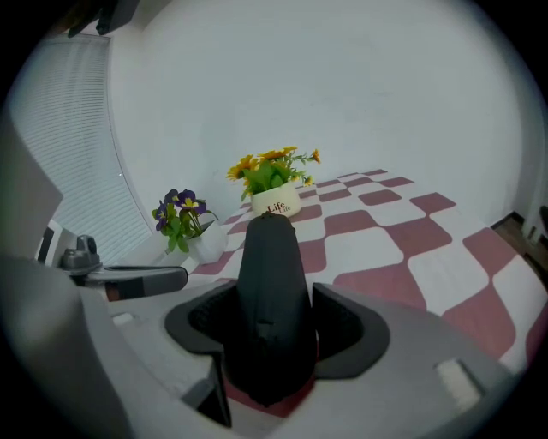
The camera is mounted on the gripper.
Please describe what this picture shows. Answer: A wide-angle view from a gripper shows a table with a checked covering, on which two potted flower arrangements stand near a white wall and a window with blinds.
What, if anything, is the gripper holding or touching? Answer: It does not appear to be holding anything.
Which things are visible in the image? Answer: The image shows a checked tabletop, yellow flowers in a pale pot, purple and yellow flowers in a white pot, a white wall, window blinds and parts of a gripper.
If you measured from the camera, would the spot at pixel (181, 256) or the spot at pixel (311, 180) be closer? Answer: the spot at pixel (311, 180)
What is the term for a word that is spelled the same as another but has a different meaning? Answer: Such a word is called a homograph.
The pots seen at (276, 203) — depth? Answer: about 28.3 cm
